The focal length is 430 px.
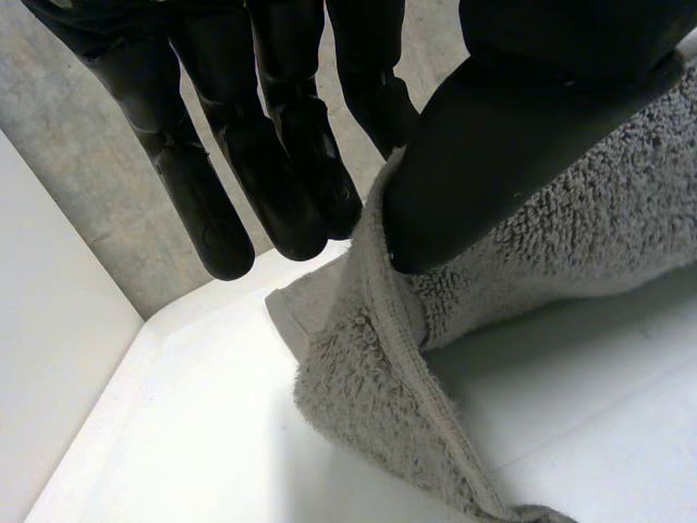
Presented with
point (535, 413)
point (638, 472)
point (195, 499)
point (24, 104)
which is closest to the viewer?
point (638, 472)

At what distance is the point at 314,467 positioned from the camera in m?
0.218

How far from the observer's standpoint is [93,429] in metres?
0.388

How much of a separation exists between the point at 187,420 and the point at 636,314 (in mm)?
301

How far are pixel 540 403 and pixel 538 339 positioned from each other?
43mm

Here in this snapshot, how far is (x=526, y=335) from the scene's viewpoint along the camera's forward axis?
229 millimetres

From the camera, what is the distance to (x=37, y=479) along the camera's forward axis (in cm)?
33.7

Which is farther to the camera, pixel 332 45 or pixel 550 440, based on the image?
pixel 332 45

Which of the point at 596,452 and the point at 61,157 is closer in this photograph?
the point at 596,452

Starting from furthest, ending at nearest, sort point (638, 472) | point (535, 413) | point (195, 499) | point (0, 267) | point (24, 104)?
point (24, 104) → point (0, 267) → point (195, 499) → point (535, 413) → point (638, 472)

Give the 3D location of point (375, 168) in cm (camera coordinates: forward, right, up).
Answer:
(67.9, 4.1, 15.4)

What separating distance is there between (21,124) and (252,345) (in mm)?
476

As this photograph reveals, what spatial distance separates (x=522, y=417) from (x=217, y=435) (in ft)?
0.648

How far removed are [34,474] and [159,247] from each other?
371mm

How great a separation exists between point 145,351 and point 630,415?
0.508 m

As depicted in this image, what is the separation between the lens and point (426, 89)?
659mm

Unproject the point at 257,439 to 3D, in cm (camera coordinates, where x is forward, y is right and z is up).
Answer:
(26.0, -5.6, -10.7)

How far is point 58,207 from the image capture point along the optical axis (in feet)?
1.972

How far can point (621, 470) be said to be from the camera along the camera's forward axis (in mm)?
149

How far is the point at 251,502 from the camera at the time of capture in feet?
0.714

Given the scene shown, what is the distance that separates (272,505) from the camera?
21.0cm

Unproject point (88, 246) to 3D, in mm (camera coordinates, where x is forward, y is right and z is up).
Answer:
(630, -387, 27)

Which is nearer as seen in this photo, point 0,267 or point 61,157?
point 0,267
